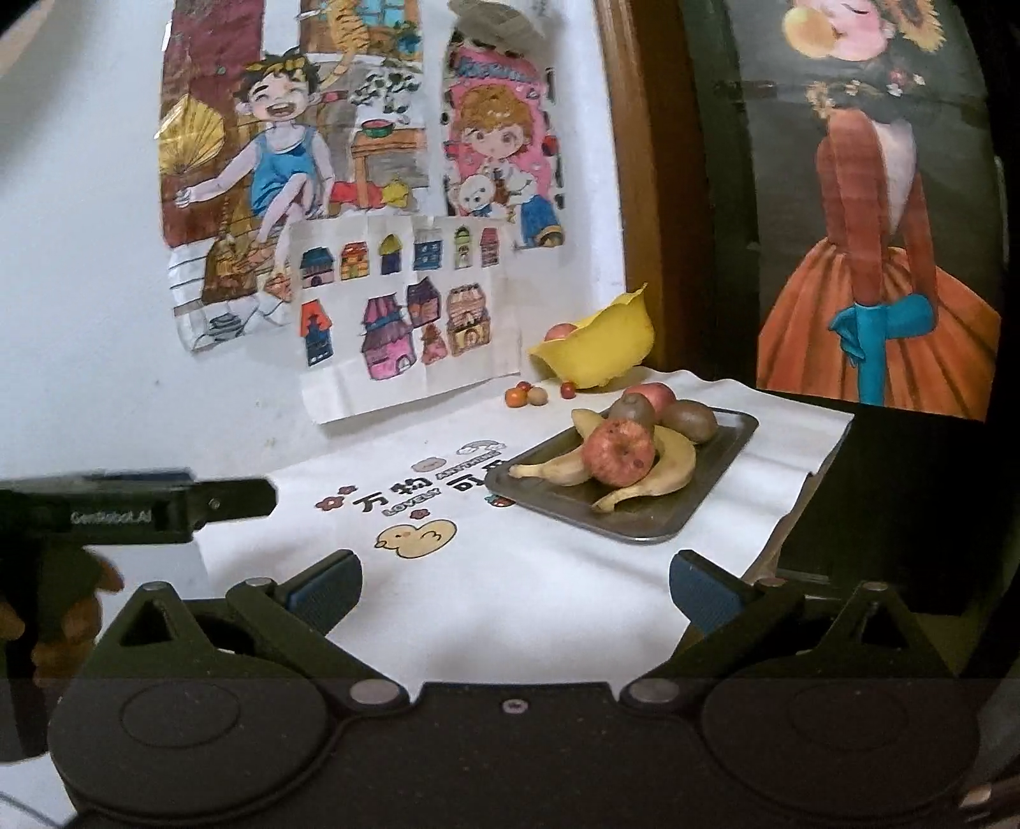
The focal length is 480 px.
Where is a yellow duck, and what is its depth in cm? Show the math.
Pixel: (416, 537)
Endpoints: (374, 545), (454, 536)
Span in the image = sqrt((454 - 374)**2 + (545 - 536)**2) = 81 px
Real span ~ 7.0 cm
Distance from the camera = focal length * real span / span in the image = 480 * 7.0 / 81 = 41.5 cm
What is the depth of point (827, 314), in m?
0.80
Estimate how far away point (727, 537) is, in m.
0.35
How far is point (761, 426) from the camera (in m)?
0.55
